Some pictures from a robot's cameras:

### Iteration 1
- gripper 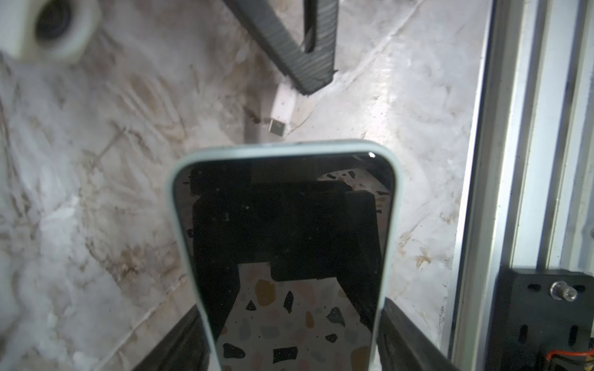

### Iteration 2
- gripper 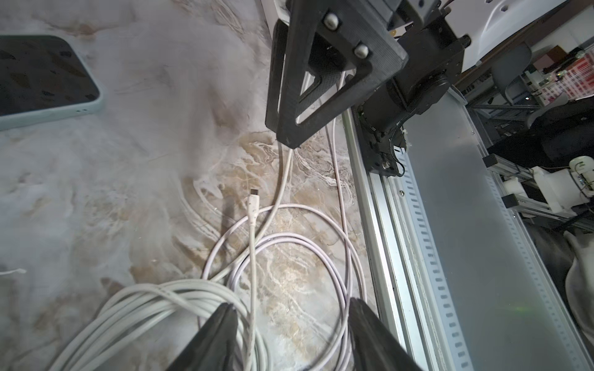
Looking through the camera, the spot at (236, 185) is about 21.9 cm away.
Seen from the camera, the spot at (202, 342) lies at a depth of 6.9 cm.
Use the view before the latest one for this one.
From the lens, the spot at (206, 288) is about 7.5 cm away.
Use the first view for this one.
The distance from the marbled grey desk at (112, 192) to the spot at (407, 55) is 22.6 cm.
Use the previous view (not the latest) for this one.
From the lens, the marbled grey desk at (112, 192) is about 14.5 cm away.
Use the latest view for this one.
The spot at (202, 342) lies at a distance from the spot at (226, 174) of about 16.8 cm.
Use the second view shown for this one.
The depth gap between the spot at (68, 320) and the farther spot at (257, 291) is 5.8 cm.
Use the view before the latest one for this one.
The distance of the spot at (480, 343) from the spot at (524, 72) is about 19.6 cm.
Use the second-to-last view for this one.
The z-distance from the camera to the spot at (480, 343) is 16.7 cm.
